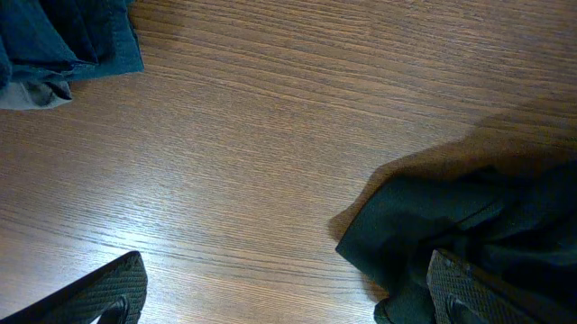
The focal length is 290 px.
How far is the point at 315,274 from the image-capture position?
267mm

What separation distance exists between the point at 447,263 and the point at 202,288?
0.26 meters

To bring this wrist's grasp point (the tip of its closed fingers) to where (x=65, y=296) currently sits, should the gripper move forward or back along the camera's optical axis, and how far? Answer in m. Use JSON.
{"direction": "back", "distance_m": 0.030}

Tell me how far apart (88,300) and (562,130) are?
288mm

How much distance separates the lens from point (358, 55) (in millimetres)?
204

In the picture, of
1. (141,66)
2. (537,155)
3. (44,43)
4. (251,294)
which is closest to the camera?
(44,43)

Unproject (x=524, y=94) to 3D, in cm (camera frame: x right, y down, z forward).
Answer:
(16.5, -4.8, 20.4)

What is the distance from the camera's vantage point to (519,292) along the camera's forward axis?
6.5 cm

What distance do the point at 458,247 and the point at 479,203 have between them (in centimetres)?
3.4

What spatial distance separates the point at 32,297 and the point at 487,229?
433 mm

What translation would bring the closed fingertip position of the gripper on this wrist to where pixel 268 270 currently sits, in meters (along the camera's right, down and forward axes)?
(-0.019, 0.066, 0.174)

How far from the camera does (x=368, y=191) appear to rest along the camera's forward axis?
236mm

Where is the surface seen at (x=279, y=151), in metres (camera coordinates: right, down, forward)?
(-0.008, -0.009, 0.232)

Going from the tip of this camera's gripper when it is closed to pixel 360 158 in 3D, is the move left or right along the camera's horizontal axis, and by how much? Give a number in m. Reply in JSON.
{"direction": "right", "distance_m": 0.056}

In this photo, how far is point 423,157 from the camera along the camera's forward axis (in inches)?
8.81

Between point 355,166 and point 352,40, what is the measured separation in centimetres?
9.3

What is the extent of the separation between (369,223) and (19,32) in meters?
0.26

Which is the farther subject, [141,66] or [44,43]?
[141,66]

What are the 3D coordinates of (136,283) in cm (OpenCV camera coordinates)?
(-4.7, 3.8, 9.0)

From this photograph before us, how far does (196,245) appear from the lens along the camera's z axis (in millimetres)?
267

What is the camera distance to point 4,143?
0.816 feet

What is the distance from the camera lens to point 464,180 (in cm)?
22.4

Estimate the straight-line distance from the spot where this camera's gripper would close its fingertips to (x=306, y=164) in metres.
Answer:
0.14

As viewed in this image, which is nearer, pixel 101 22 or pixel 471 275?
pixel 471 275

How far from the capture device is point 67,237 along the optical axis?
0.907 feet

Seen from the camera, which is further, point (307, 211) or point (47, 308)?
point (307, 211)

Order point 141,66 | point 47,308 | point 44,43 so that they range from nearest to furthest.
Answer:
point 47,308 → point 44,43 → point 141,66
